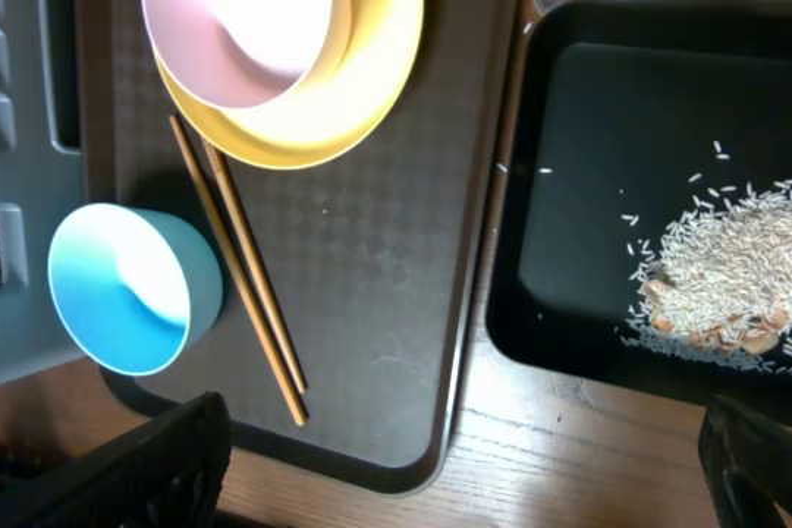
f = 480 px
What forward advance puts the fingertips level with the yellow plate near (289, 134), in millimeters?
244
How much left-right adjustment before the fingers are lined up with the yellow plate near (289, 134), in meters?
left: 0.113
